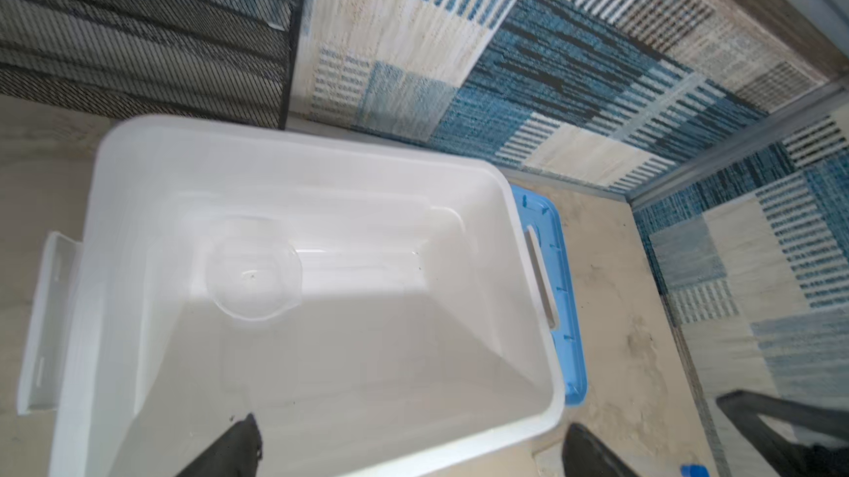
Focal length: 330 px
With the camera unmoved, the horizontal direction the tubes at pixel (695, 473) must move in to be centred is left.
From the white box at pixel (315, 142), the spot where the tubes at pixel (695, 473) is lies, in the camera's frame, 37 centimeters to the right, 30 centimeters down and 7 centimeters forward.
